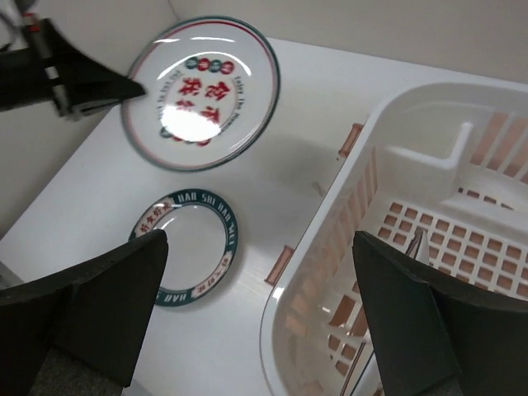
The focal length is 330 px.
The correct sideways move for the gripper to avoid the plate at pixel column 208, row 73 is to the right.
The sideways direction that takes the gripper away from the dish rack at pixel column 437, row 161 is left.
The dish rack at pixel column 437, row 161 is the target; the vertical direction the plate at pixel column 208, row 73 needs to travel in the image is down.
